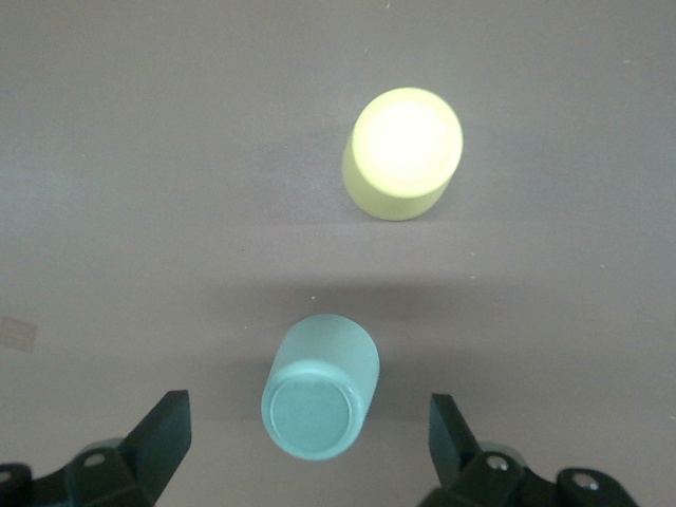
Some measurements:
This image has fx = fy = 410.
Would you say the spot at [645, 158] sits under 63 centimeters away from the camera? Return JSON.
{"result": true}
